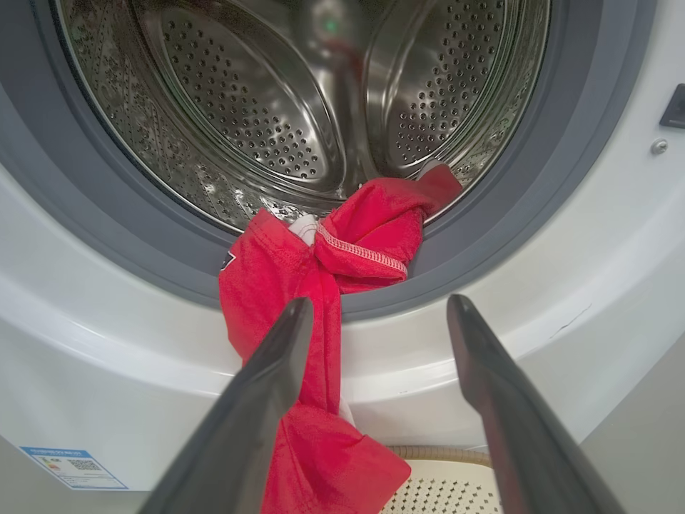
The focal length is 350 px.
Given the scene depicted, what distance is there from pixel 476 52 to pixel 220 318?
0.430 meters

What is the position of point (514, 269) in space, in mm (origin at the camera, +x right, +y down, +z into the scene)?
(117, 9, 226)

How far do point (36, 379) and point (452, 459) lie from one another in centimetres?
36.7

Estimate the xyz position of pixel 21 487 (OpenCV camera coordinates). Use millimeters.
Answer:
(-401, 287, 447)

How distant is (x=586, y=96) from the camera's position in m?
0.153

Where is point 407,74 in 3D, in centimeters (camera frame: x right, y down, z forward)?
(8.9, -24.9, 45.7)

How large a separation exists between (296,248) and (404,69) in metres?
0.346

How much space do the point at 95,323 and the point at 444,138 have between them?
461 millimetres

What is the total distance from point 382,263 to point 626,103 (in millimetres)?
162

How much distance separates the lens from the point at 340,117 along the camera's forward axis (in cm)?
50.9

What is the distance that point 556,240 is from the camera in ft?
0.687

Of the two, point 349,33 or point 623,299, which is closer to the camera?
point 623,299

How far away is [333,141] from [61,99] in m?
0.357

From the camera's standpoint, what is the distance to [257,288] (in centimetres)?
23.5

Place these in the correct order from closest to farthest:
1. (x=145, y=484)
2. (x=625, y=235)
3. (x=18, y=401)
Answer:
(x=625, y=235) → (x=18, y=401) → (x=145, y=484)

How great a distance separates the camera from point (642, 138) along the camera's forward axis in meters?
0.165

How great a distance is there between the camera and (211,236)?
0.957ft

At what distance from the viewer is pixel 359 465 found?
0.254 metres

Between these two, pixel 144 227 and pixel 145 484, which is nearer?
pixel 144 227

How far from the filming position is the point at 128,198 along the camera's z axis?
0.247 m

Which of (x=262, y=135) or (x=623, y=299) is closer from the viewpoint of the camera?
(x=623, y=299)

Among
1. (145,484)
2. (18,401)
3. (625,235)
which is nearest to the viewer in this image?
(625,235)

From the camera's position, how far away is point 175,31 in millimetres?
425
